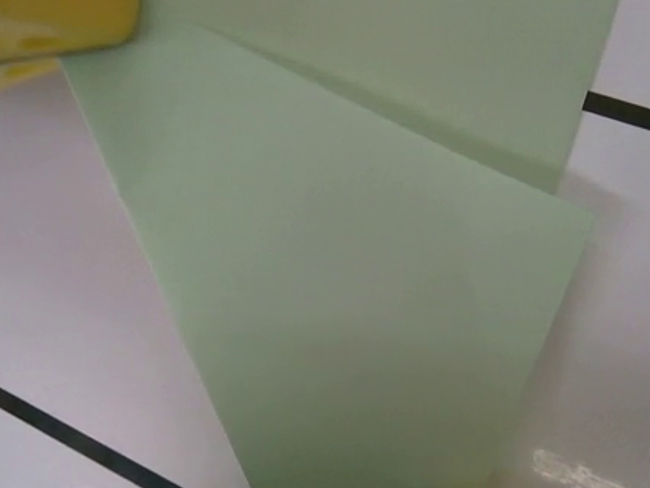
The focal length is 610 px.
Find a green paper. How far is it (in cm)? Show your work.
Pixel: (364, 284)
Endpoints: (205, 381), (578, 210)
Span in pixels = √((578 - 205)² + (381 - 210)²) = 410 px
Real span ≈ 7.7 cm
Depth = focal length · real span / span in pixels = 610 · 7.7 / 410 = 11.5 cm
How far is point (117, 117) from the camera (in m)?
0.133
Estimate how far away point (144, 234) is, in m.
0.128
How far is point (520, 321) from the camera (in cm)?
10.9
